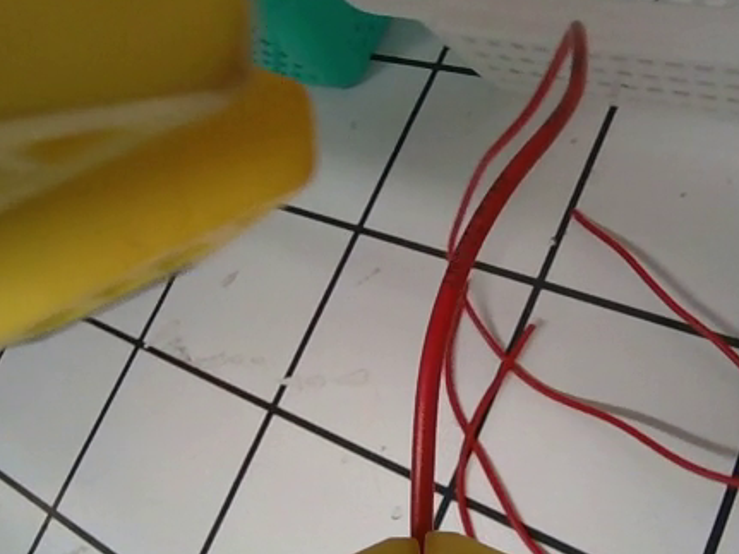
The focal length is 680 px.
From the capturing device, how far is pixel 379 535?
285 mm

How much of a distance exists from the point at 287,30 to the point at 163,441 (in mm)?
212

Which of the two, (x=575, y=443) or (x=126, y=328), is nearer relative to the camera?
(x=575, y=443)

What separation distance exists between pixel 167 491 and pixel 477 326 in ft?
0.578

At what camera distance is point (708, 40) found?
0.197m

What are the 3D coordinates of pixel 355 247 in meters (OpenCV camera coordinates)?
(-0.007, -0.014, 0.347)

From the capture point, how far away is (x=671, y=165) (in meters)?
0.295

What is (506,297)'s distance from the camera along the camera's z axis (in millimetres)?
304

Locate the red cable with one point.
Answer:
(438, 349)

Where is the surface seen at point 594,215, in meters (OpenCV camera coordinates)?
(0.101, -0.027, 0.301)

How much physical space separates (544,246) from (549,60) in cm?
7.9

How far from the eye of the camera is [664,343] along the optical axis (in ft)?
0.879

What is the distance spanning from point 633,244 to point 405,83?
0.514 feet

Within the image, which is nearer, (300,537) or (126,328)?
(300,537)

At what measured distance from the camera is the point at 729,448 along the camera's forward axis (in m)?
0.243

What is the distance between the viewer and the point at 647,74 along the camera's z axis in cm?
26.0

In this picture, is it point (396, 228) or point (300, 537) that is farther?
point (396, 228)

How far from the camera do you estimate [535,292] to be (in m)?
0.299
